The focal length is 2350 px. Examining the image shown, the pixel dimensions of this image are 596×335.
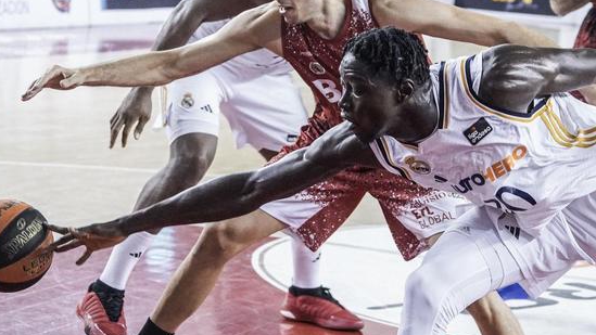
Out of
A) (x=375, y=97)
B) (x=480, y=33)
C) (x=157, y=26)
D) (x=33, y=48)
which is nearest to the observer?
(x=375, y=97)

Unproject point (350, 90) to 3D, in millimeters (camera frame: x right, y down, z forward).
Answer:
(147, -218, 6641)

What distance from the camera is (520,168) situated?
699cm

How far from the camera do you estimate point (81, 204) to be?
14.6m

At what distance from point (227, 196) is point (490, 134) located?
0.95 meters

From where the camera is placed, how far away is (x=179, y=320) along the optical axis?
8.68 m

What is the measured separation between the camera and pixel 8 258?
769cm

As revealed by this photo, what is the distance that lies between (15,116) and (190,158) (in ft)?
33.8

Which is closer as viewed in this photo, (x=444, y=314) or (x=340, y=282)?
(x=444, y=314)

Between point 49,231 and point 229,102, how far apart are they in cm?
349

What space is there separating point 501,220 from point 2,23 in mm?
25937

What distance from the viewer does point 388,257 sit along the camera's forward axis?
12.9 meters

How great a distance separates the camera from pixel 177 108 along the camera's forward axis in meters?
10.9

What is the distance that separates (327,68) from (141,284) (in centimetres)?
333

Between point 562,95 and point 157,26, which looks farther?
point 157,26

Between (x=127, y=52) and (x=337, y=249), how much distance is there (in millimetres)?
16166

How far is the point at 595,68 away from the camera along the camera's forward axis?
708 cm

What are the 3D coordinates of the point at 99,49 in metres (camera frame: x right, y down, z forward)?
(-2.47, -1.47, 29.37)

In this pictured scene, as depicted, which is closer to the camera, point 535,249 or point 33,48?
point 535,249

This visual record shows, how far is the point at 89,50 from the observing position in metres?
29.1

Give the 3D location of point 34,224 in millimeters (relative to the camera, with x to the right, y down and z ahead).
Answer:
(-868, 189, 7772)

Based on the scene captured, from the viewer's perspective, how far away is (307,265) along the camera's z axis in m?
10.9

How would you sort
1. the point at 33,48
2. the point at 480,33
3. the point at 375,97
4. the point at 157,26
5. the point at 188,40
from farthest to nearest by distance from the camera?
1. the point at 157,26
2. the point at 33,48
3. the point at 188,40
4. the point at 480,33
5. the point at 375,97
